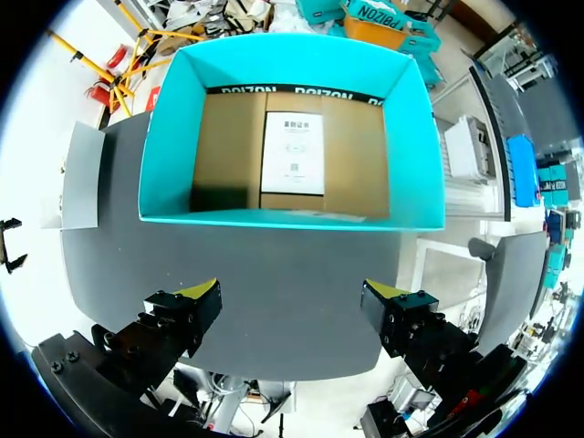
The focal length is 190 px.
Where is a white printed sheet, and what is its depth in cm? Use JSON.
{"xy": [292, 153], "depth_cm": 34.6}
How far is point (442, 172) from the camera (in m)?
0.20
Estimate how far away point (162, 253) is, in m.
0.35
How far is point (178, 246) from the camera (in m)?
0.35
